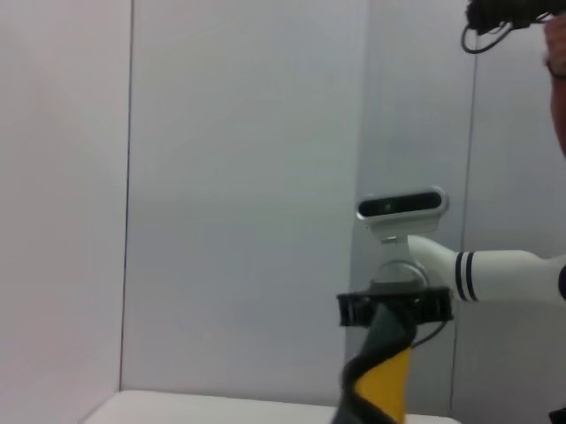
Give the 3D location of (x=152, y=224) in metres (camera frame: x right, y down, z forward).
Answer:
(-0.199, 0.017, 0.861)

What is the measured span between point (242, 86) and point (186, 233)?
24.9cm

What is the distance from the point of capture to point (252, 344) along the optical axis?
0.88 metres

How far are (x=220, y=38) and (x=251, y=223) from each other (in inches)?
11.32

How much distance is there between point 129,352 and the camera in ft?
2.90

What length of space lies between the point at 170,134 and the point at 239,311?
0.993 feet

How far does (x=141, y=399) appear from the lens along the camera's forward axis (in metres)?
0.87

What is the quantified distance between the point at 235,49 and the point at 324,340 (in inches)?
18.86

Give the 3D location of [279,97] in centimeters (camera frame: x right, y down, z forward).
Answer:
(0.4, -18.0, 83.0)

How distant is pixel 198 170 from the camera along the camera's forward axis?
849mm

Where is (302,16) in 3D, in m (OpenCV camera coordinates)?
(0.037, -0.298, 0.814)

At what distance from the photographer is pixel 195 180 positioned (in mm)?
850

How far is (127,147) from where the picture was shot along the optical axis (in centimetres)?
85.2

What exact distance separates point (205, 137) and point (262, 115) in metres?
0.10

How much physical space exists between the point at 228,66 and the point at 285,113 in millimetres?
112

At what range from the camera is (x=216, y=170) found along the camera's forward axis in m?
0.85

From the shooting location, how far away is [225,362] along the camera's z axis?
88.3cm

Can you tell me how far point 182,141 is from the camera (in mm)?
844
